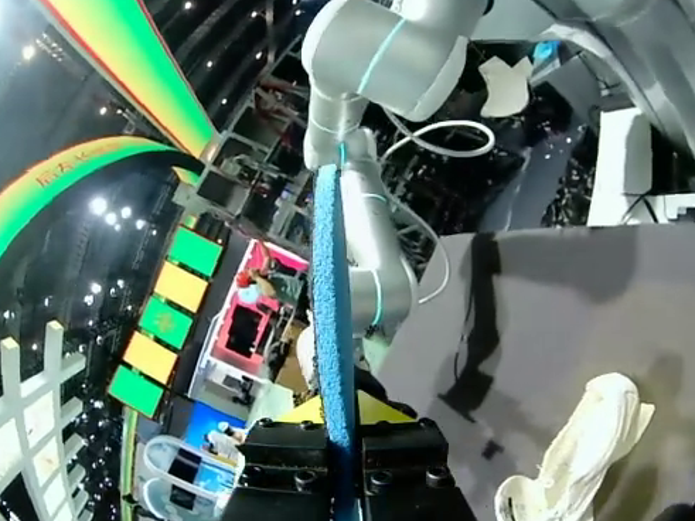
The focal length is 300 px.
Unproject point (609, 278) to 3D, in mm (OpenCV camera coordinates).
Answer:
(416, 18, 342)

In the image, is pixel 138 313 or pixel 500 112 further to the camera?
pixel 138 313

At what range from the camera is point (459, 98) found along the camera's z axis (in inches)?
142.76

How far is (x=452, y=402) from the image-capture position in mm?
574

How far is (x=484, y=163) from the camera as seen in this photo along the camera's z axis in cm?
243.7

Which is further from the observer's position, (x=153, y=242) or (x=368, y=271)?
(x=153, y=242)

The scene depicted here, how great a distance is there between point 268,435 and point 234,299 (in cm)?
649.3

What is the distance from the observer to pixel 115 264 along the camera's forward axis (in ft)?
17.25

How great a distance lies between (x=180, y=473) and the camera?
418.1 centimetres

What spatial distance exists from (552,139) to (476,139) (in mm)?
586

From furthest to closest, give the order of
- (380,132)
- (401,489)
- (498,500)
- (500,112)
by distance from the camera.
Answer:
(380,132), (500,112), (498,500), (401,489)

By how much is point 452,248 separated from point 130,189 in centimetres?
619.8

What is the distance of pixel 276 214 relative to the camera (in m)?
2.38

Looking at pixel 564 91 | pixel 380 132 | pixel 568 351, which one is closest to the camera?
pixel 568 351

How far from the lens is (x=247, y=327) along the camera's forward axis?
6007 mm

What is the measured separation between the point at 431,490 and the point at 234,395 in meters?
7.16

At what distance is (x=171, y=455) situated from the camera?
4357 millimetres

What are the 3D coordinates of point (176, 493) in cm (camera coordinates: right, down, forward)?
(-346.4, 444.6, 380.2)

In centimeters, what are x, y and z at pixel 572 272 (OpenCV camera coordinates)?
(40.3, 1.3, 42.8)

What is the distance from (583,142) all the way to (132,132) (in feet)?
20.57

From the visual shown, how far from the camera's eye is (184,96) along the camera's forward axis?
4.18 m

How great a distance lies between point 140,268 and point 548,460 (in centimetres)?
787.3

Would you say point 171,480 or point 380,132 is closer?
point 380,132
